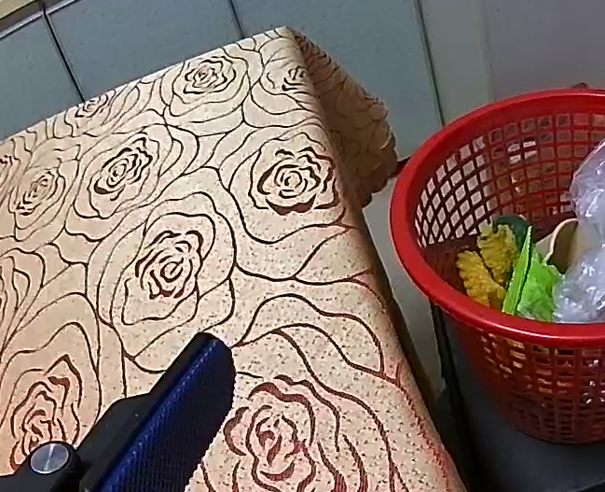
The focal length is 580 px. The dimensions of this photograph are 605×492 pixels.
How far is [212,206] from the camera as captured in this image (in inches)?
14.49

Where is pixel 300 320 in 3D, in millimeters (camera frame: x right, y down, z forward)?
(-2, 35, 274)

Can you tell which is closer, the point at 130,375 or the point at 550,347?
the point at 550,347

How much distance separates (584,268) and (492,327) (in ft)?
0.268

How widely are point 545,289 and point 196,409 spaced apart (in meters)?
0.252

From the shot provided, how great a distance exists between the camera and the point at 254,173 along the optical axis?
38.0cm

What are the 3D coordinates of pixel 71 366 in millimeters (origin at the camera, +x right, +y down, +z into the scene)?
(-135, 69, 305)

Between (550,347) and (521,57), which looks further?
(521,57)

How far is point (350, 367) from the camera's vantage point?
24.5cm

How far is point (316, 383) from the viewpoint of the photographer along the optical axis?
24.5 cm

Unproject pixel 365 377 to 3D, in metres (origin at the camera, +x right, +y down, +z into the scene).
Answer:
(0.025, 0.056, 0.239)

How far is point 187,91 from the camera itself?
52.2 cm

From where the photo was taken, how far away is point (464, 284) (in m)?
0.352

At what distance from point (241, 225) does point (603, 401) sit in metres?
0.236

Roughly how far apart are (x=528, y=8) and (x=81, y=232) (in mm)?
861

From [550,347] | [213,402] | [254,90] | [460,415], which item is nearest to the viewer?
[213,402]

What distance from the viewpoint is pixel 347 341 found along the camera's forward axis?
0.256m

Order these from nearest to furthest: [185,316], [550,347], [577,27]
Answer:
[550,347]
[185,316]
[577,27]

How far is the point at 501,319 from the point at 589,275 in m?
0.075

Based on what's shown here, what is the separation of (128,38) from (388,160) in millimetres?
640

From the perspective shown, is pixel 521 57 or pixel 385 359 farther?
pixel 521 57

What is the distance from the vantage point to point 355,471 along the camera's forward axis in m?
0.210

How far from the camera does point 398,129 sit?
1.330m
